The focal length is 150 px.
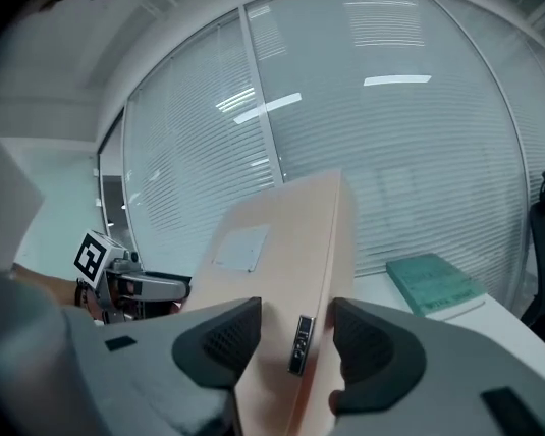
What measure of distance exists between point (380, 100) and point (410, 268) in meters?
0.533

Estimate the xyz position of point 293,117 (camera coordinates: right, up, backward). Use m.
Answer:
(0.065, 0.343, -0.468)

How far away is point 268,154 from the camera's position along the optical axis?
1.604 feet

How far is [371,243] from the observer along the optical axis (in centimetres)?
41.8

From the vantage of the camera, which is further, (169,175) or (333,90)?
(169,175)

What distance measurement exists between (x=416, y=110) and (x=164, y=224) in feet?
3.948

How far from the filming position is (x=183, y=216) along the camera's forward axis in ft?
2.306

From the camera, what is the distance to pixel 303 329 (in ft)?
0.298

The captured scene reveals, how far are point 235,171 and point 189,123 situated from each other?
1.243 ft

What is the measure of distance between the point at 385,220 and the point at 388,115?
34.3 cm

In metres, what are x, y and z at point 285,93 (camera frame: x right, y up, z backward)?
(0.034, 0.447, -0.463)

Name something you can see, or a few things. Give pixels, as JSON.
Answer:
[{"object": "box", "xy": [283, 254]}]

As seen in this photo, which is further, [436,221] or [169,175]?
[169,175]

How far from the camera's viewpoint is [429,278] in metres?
0.239

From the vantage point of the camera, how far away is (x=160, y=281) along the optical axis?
175mm

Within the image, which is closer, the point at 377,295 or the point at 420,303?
the point at 420,303

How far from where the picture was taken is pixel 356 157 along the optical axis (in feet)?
1.354

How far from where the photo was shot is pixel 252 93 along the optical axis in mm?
511
